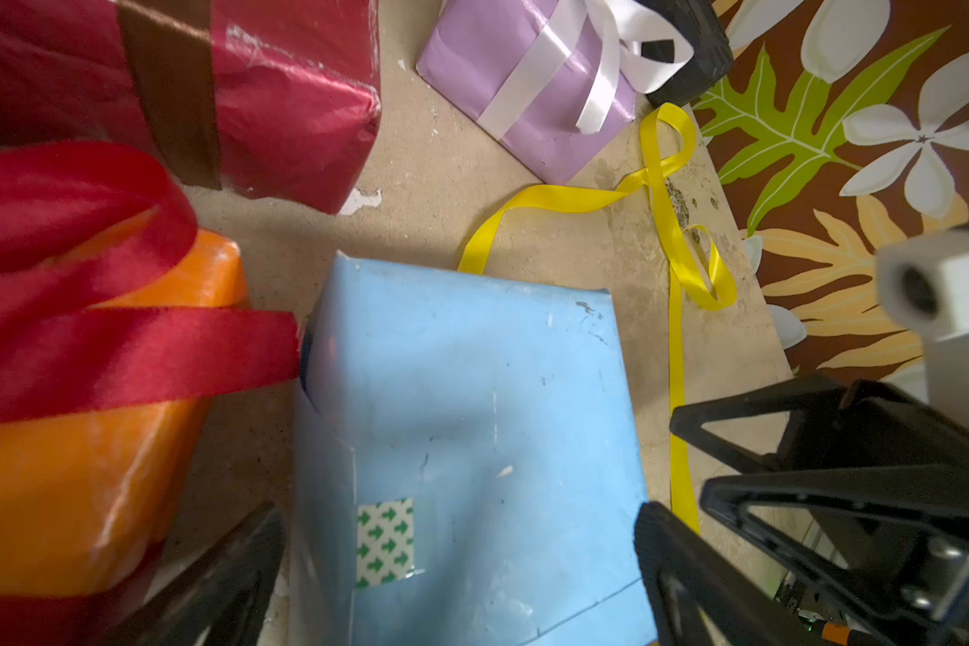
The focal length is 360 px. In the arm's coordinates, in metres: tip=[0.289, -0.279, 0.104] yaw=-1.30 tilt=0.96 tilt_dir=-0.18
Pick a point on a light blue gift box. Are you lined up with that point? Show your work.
Light blue gift box: at (465, 409)
Going straight down, the gripper lands at: (443, 519)
Error right in the image ≈ 0.007 m
Error up in the image ≈ 0.029 m
Image right, in the arm's axes = (cos(yaw), sin(yaw)) = (cos(-1.30), sin(-1.30)) = (0.267, -0.964)
Image up, in the arm's axes = (-sin(yaw), cos(yaw)) = (0.964, 0.267)
Move = error right * image right + error up * image up = 0.007 * (0.267, -0.964) + 0.029 * (0.964, 0.267) = (0.030, 0.001) m
Goal = tip + move = (0.289, -0.279) + (0.030, 0.001) = (0.319, -0.278) m
Length of the move = sqrt(0.030^2 + 0.001^2) = 0.030 m
Lined up (within 0.02 m)? 0.030 >= 0.02, so no
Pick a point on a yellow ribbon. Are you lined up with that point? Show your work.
Yellow ribbon: at (555, 198)
Going straight down, the gripper lands at: (443, 519)
Error right in the image ≈ 0.134 m
Error up in the image ≈ 0.202 m
Image right, in the arm's axes = (cos(yaw), sin(yaw)) = (cos(-1.30), sin(-1.30)) = (0.267, -0.964)
Image up, in the arm's axes = (-sin(yaw), cos(yaw)) = (0.964, 0.267)
Move = error right * image right + error up * image up = 0.134 * (0.267, -0.964) + 0.202 * (0.964, 0.267) = (0.231, -0.075) m
Goal = tip + move = (0.289, -0.279) + (0.231, -0.075) = (0.520, -0.354) m
Length of the move = sqrt(0.231^2 + (-0.075)^2) = 0.243 m
Lined up (within 0.02 m)? 0.243 >= 0.02, so no
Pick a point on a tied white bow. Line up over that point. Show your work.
Tied white bow: at (627, 23)
Going straight down, the gripper lands at: (443, 519)
Error right in the image ≈ 0.115 m
Error up in the image ≈ 0.262 m
Image right, in the arm's axes = (cos(yaw), sin(yaw)) = (cos(-1.30), sin(-1.30)) = (0.267, -0.964)
Image up, in the arm's axes = (-sin(yaw), cos(yaw)) = (0.964, 0.267)
Move = error right * image right + error up * image up = 0.115 * (0.267, -0.964) + 0.262 * (0.964, 0.267) = (0.283, -0.041) m
Goal = tip + move = (0.289, -0.279) + (0.283, -0.041) = (0.572, -0.320) m
Length of the move = sqrt(0.283^2 + (-0.041)^2) = 0.286 m
Lined up before the move (within 0.02 m)? 0.286 >= 0.02, so no
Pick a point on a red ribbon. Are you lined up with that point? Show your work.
Red ribbon: at (46, 357)
Going straight down, the gripper lands at: (443, 519)
Error right in the image ≈ -0.089 m
Error up in the image ≈ 0.032 m
Image right, in the arm's axes = (cos(yaw), sin(yaw)) = (cos(-1.30), sin(-1.30)) = (0.267, -0.964)
Image up, in the arm's axes = (-sin(yaw), cos(yaw)) = (0.964, 0.267)
Move = error right * image right + error up * image up = -0.089 * (0.267, -0.964) + 0.032 * (0.964, 0.267) = (0.007, 0.094) m
Goal = tip + move = (0.289, -0.279) + (0.007, 0.094) = (0.296, -0.185) m
Length of the move = sqrt(0.007^2 + 0.094^2) = 0.094 m
Lined up (within 0.02 m)? 0.094 >= 0.02, so no
